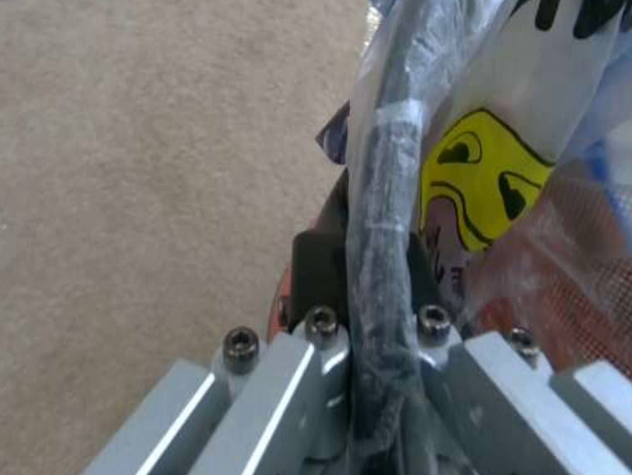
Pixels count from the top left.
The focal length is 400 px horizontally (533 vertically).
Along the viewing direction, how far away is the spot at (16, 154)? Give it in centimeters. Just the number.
37.0
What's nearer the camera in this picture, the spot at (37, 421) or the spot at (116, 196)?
spot at (37, 421)
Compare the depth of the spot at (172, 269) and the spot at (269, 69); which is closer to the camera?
spot at (172, 269)
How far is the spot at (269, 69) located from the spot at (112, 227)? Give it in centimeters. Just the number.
21.9
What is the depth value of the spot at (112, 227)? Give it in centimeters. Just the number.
38.0
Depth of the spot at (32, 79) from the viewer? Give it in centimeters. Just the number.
39.1
